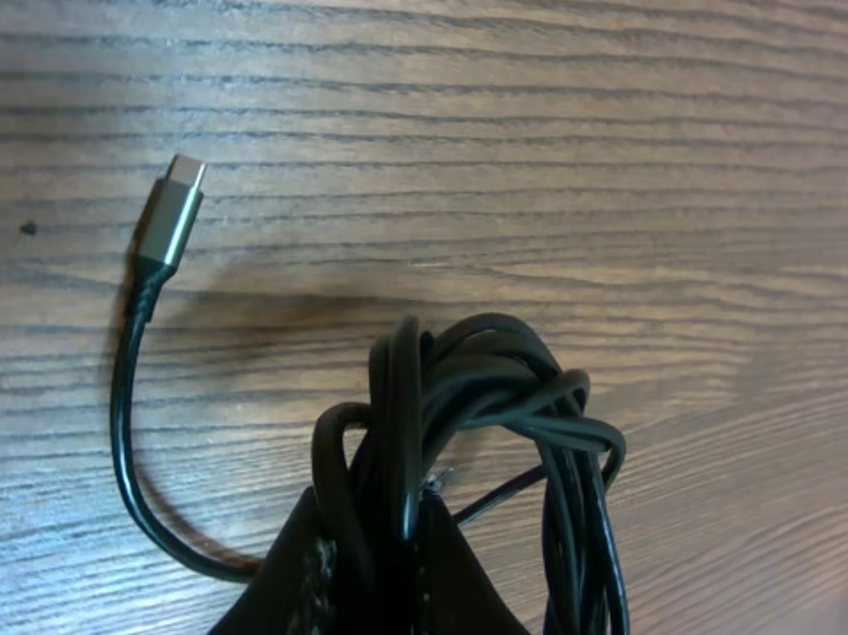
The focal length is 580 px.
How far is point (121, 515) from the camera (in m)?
0.168
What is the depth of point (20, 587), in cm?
16.0
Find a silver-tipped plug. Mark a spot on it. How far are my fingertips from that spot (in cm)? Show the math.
Where the fingertips would meet: at (375, 520), depth ≈ 9.5 cm
Silver-tipped plug: at (180, 188), depth ≈ 15.0 cm
Ahead = object depth − fingertip depth = 15.0 − 9.5 = 5.5 cm
Right of the fingertips ≈ -5.1 cm
Down from the fingertips ≈ -6.7 cm
Total distance = √(ahead² + right² + down²) = √(5.5² + (-5.1)² + (-6.7)²) = 10.1 cm
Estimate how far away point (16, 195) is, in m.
0.135
